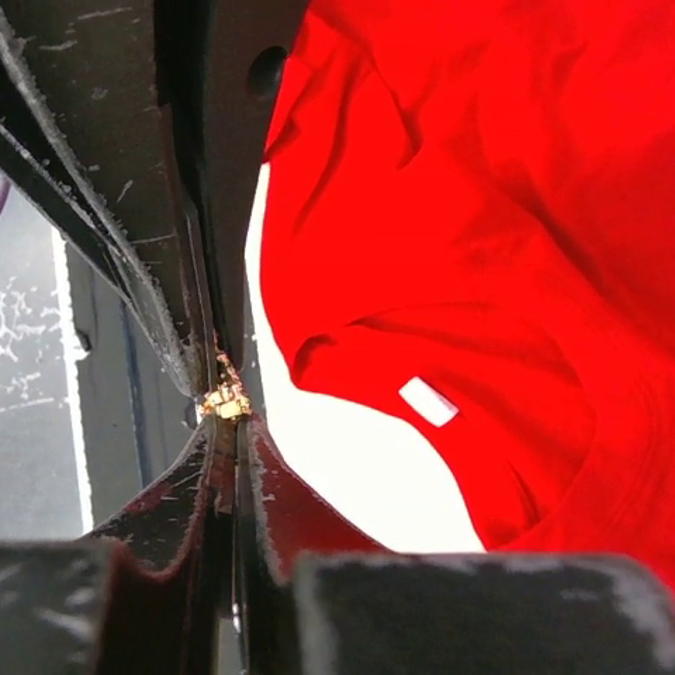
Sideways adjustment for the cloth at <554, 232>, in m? 0.142m right.
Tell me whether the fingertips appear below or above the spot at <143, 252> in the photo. Below.
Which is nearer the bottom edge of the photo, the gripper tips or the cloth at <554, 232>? The gripper tips.
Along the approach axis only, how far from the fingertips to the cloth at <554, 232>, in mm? 134mm.
